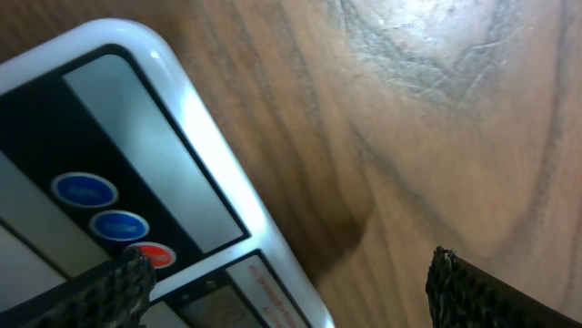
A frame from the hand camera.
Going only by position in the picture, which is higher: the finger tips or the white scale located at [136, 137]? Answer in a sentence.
In the picture, the white scale located at [136, 137] appears higher than the finger tips.

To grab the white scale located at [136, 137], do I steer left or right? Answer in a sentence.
With respect to the fingers, the white scale located at [136, 137] is located on the left.

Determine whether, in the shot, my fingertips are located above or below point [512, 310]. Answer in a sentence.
In the shot, the fingertips are above point [512, 310].

